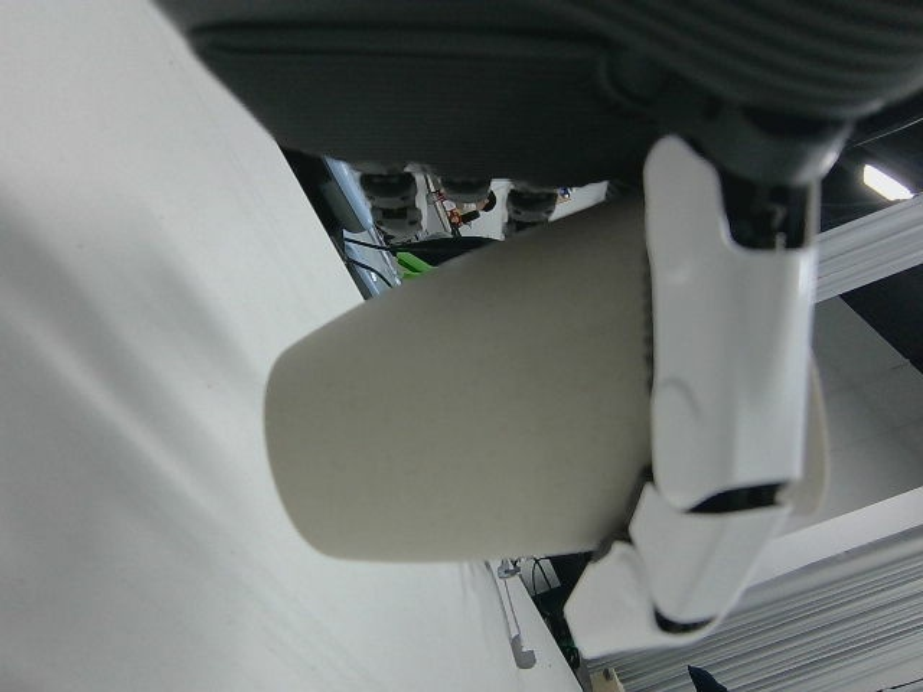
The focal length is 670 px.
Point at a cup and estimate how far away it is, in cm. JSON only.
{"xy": [476, 434], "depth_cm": 11.2}
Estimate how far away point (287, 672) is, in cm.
26.0
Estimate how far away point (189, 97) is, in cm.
38.6
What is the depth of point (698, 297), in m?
0.078
